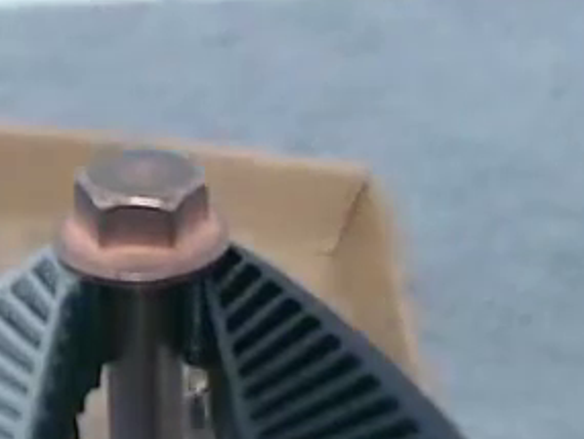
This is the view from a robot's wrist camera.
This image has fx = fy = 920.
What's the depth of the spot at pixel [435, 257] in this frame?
Approx. 42.6 centimeters.
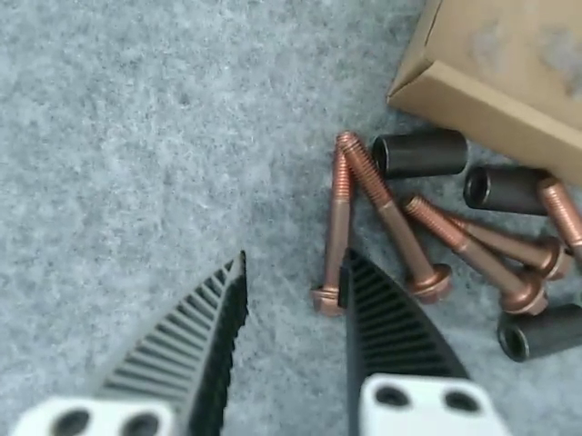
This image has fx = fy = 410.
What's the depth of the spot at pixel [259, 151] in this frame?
Approx. 17.2 centimeters.
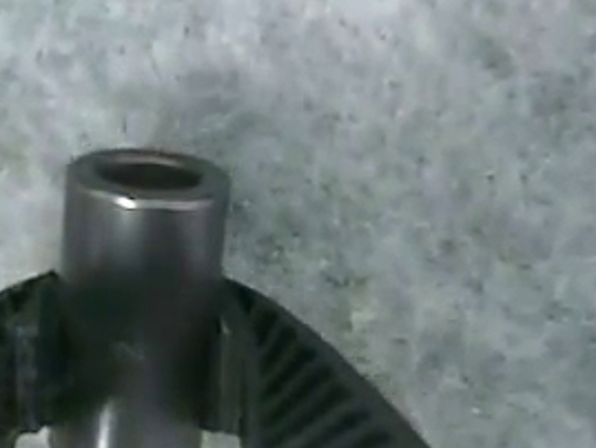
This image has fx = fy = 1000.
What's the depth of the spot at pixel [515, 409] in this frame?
Approx. 14.2 centimeters.
